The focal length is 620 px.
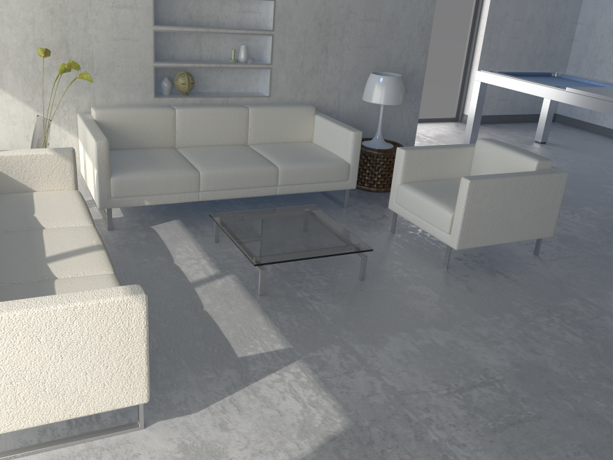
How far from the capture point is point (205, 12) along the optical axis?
476cm

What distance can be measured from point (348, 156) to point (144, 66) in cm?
162

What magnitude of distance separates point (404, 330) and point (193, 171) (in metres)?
1.80

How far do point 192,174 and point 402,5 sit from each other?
2454 mm

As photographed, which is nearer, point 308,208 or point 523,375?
point 523,375

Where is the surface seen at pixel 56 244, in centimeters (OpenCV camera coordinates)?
(-114, 6, 282)

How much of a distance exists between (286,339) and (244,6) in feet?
9.83

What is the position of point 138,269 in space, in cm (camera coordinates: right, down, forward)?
(-95, 23, 349)

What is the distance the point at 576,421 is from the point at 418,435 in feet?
2.27

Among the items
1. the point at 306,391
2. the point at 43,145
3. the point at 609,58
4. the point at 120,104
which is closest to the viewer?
the point at 306,391

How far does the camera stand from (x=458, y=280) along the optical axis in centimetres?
370

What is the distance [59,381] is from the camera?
1999 mm

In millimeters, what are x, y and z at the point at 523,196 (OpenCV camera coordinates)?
(1319, -204, 3795)

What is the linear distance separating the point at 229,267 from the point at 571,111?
6648 mm

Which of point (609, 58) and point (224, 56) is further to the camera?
point (609, 58)

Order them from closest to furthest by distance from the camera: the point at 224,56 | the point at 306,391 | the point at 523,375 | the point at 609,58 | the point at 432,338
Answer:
the point at 306,391 < the point at 523,375 < the point at 432,338 < the point at 224,56 < the point at 609,58

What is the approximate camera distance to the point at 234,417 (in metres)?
2.38

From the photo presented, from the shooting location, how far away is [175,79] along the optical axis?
4.73 metres

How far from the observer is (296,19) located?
4867mm

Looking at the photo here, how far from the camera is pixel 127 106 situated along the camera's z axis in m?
4.42

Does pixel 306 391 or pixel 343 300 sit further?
pixel 343 300

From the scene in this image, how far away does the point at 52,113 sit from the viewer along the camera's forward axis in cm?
433

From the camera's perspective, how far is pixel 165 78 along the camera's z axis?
4695 mm
